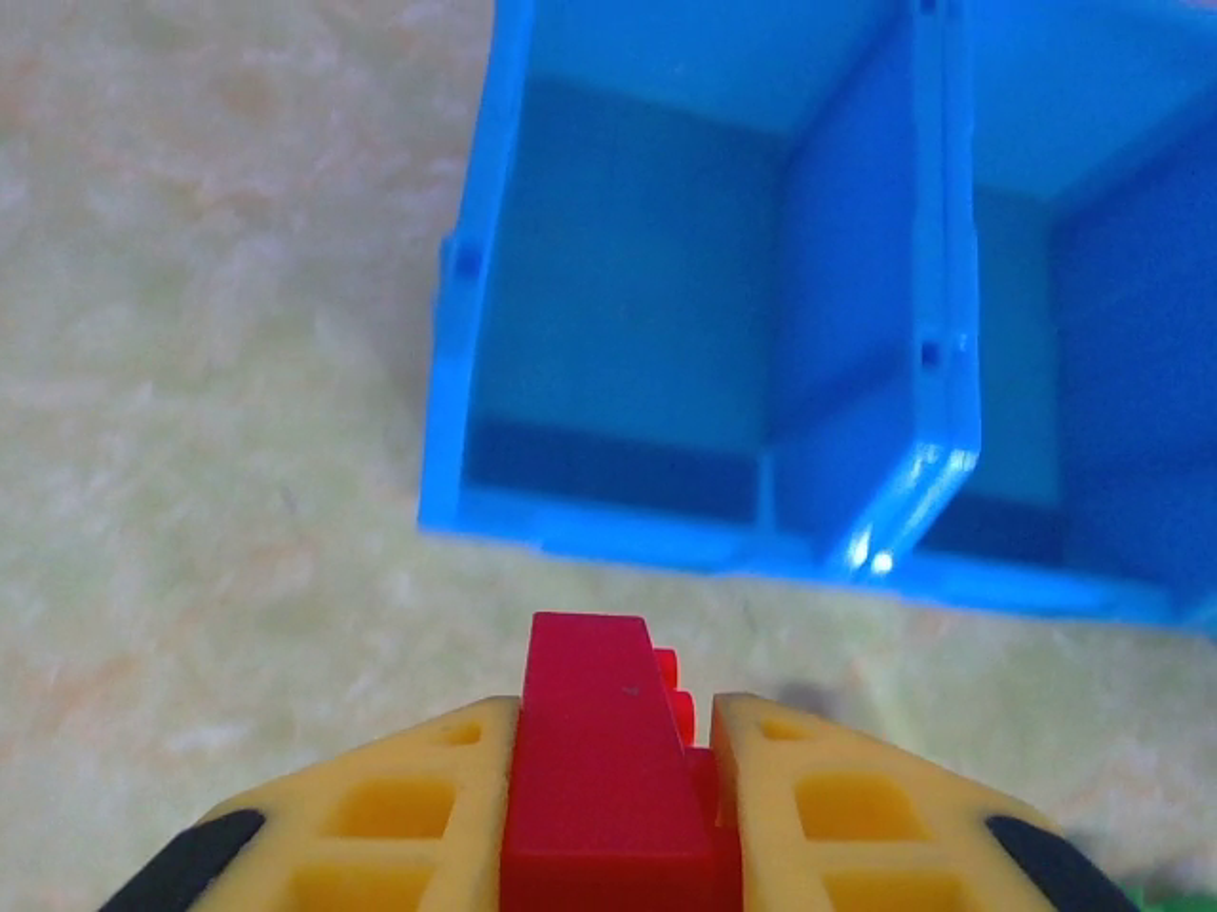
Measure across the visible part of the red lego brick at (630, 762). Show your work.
Actual size ≈ 1.9 cm
Edge pixels: (514, 762), (712, 762)
Apparent size = 712 - 514 = 198 px
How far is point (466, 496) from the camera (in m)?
0.245
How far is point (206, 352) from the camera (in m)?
0.292
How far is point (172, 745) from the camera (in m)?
0.260
